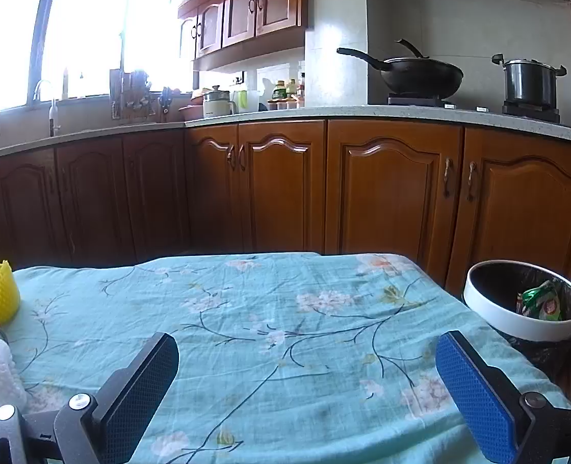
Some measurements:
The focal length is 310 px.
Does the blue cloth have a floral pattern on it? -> Yes, the blue cloth is decorated with flowers and branches.
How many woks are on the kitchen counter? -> There is one wok on the counter.
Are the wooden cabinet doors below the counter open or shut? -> The cabinet doors below the counter are shut.
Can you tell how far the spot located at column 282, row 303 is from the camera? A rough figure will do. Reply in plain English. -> Roughly 40 cm from the viewpoint.
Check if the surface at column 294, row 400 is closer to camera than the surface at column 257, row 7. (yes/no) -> Yes.
